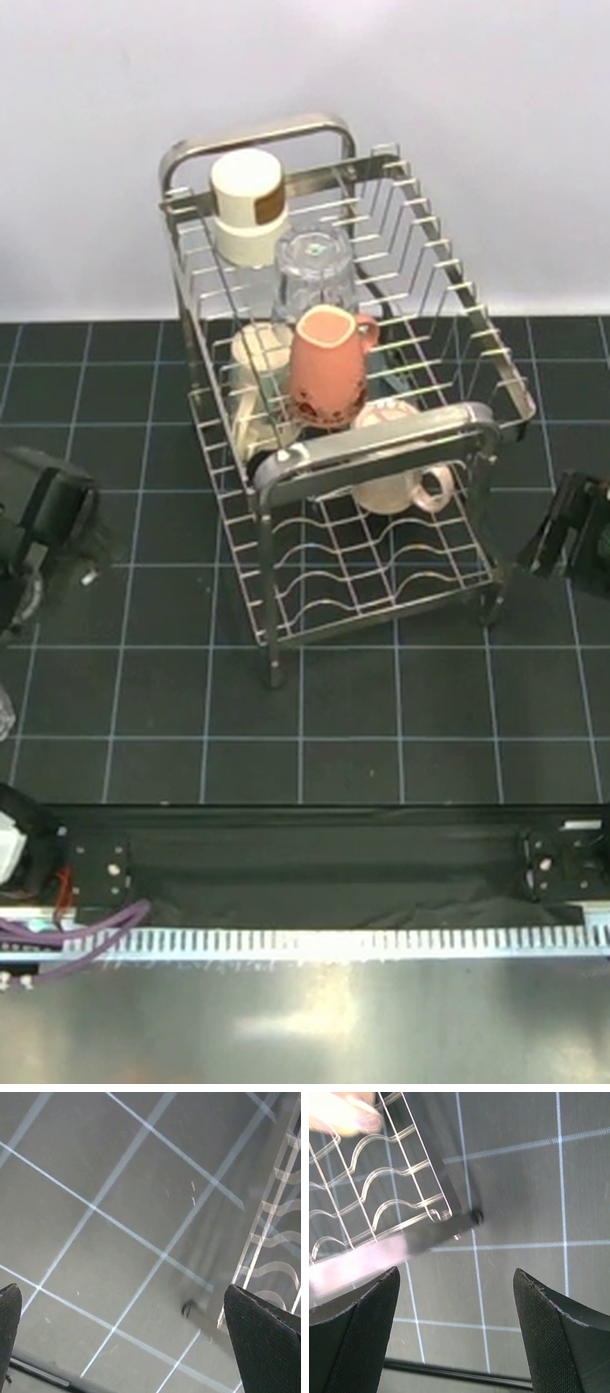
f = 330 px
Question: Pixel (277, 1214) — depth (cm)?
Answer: 39.7 centimetres or so.

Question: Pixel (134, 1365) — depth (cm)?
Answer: 41.5 centimetres or so.

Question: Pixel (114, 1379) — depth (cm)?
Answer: 40.9 centimetres or so.

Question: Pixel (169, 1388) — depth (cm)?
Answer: 43.7 centimetres or so.

